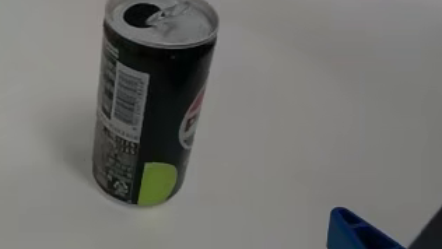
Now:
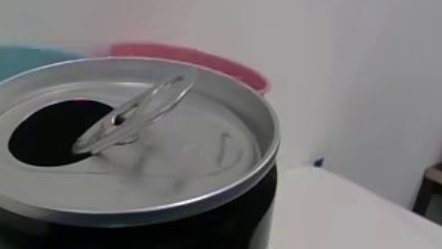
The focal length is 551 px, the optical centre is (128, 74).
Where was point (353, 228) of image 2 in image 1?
out of view
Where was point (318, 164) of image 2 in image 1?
out of view
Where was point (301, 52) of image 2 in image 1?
out of view
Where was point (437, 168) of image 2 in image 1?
out of view
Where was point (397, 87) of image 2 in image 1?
out of view
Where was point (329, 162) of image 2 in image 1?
out of view
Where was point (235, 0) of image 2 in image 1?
out of view
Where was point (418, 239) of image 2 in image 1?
out of view
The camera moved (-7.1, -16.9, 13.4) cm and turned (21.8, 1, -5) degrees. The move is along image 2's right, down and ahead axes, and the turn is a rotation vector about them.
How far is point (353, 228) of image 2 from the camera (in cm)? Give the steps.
Match in image 1: out of view, so can't triangulate
Depth by eye: about 76.2 cm
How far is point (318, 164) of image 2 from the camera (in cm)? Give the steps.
Match in image 1: out of view, so can't triangulate
Depth by eye: about 99.1 cm
